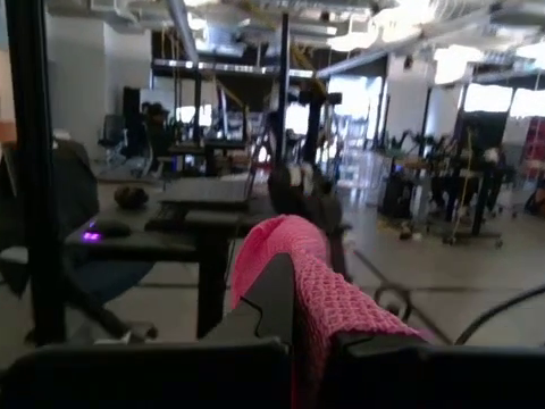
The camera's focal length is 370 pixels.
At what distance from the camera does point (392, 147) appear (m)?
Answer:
5.507 metres
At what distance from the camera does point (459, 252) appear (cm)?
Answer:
397.0 centimetres
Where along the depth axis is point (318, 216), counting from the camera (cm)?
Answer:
44.9 centimetres
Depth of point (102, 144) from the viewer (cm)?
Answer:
541.7 centimetres
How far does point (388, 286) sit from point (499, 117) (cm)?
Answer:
255.6 centimetres
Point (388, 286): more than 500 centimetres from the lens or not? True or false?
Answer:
False
